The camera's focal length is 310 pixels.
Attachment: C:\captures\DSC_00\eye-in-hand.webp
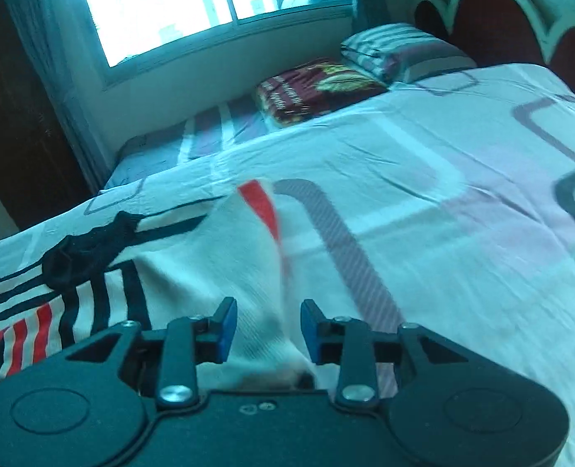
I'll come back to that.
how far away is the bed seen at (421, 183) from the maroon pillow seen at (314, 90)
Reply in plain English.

Between the maroon pillow seen at (314, 90) and the bed seen at (421, 183), the distance is 1.014 meters.

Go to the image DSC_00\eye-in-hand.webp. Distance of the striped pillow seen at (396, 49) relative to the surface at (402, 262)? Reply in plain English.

The actual distance between the surface at (402, 262) and the striped pillow seen at (396, 49) is close to 1.283 meters.

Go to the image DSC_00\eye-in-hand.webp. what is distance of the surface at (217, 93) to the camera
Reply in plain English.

Measured from the camera, the surface at (217, 93) is 1.655 meters away.

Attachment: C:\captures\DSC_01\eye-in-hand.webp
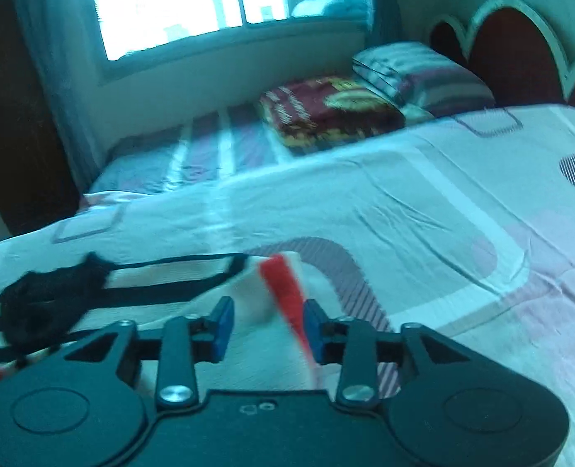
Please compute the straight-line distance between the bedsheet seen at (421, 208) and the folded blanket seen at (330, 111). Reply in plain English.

Taking depth into account, the bedsheet seen at (421, 208) and the folded blanket seen at (330, 111) are 0.897 meters apart.

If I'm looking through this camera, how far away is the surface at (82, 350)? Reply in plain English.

From the lens, the surface at (82, 350) is about 0.068 meters away.

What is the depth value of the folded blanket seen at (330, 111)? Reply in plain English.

The picture puts the folded blanket seen at (330, 111) at a depth of 1.057 meters.

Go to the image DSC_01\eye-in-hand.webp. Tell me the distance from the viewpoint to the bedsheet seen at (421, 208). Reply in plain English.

The distance from the camera to the bedsheet seen at (421, 208) is 0.266 meters.

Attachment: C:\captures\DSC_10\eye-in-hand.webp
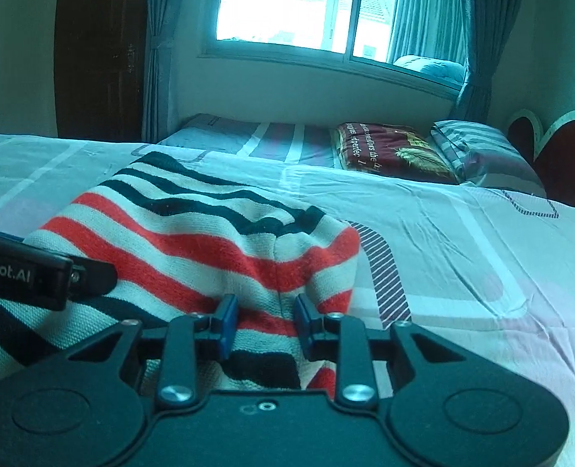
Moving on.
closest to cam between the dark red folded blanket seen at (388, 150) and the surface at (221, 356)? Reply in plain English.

Of the dark red folded blanket seen at (388, 150) and the surface at (221, 356), nearest the camera position is the surface at (221, 356).

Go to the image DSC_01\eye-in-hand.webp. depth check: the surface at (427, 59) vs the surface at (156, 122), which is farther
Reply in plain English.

Looking at the surface at (427, 59) and the surface at (156, 122), the one further back is the surface at (156, 122).

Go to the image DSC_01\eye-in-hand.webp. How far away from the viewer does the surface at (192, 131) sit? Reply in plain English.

The camera's distance to the surface at (192, 131) comes out to 1.466 meters.

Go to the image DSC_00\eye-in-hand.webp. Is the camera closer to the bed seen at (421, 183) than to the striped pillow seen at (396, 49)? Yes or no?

yes

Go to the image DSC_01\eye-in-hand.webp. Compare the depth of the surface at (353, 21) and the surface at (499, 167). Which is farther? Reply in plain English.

Between the surface at (353, 21) and the surface at (499, 167), the more distant from the lens is the surface at (353, 21).

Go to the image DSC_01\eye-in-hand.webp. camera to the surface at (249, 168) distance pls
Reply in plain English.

Measured from the camera, the surface at (249, 168) is 1.016 meters away.

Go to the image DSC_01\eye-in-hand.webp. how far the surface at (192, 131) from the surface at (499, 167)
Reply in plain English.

Taking depth into account, the surface at (192, 131) and the surface at (499, 167) are 1.454 meters apart.

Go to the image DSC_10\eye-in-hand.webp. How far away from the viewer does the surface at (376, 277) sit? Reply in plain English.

The camera's distance to the surface at (376, 277) comes out to 0.240 meters.

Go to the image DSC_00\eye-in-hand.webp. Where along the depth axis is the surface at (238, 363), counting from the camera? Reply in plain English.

The z-distance from the camera to the surface at (238, 363) is 0.165 meters.

